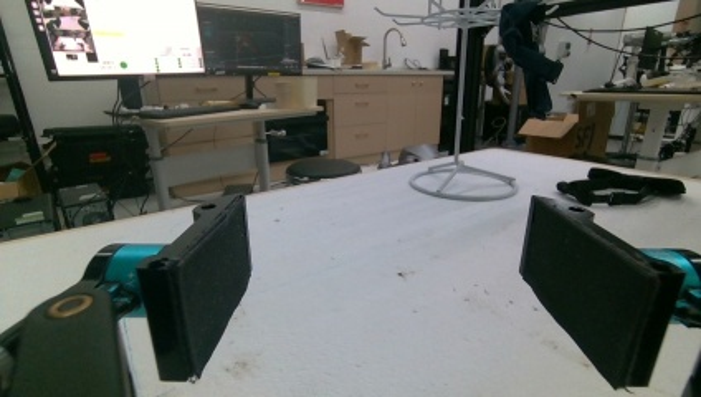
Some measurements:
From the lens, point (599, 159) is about 2211 millimetres away.
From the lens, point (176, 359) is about 67 millimetres away.
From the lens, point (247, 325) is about 204 millimetres away.
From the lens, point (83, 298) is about 62 millimetres away.
